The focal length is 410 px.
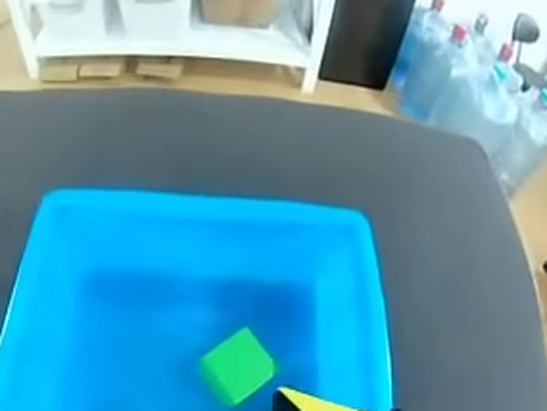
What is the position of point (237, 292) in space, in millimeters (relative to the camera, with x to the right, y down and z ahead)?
(-22, 53, 244)

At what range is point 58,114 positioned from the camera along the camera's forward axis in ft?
1.030

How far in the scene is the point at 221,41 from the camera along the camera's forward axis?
4.710 feet

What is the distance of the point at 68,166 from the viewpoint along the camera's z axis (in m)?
0.283

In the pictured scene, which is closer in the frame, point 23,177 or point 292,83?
point 23,177

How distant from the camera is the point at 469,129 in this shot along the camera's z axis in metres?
1.238

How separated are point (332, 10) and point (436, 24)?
43.8cm

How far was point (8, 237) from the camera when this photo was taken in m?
0.237

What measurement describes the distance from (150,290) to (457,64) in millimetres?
1391

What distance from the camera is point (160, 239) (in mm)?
210

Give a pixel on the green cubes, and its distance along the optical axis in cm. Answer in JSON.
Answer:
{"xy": [237, 367], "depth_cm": 18.6}

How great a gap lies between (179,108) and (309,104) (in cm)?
12.2

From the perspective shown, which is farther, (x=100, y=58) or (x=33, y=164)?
(x=100, y=58)

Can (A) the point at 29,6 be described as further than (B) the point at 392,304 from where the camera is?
Yes

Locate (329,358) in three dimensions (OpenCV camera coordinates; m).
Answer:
(0.035, 0.083, 0.217)

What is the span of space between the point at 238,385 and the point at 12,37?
2.031 meters

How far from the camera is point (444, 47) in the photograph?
1.326m

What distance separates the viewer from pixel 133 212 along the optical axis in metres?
0.189
